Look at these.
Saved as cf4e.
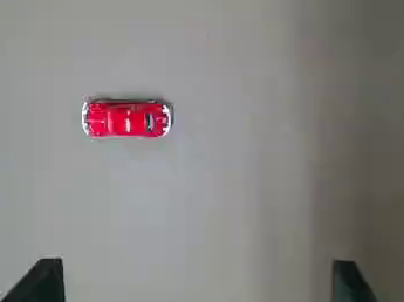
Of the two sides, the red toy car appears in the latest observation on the left.
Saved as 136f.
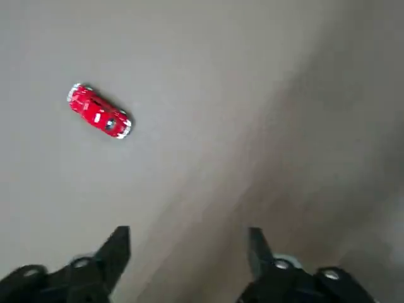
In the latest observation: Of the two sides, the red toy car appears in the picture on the left.
